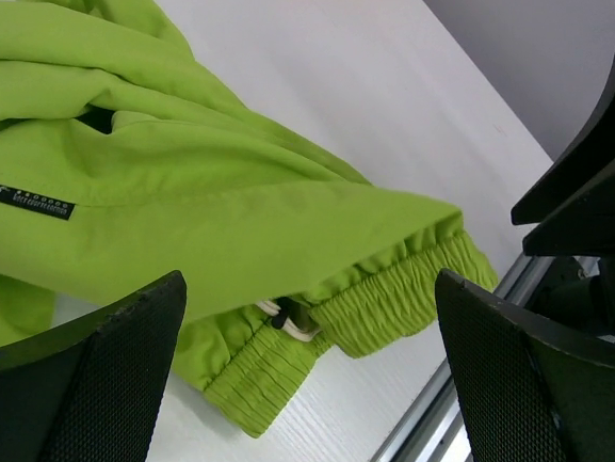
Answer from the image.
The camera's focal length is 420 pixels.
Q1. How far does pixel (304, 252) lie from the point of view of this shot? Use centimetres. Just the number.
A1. 24.2

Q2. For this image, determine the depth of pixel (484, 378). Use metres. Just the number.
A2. 0.109

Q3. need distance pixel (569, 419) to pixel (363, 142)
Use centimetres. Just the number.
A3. 41.2

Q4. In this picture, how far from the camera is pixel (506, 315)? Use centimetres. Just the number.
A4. 10.1

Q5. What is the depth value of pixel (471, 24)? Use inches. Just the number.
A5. 26.3

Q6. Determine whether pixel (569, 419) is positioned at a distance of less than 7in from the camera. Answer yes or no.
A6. Yes

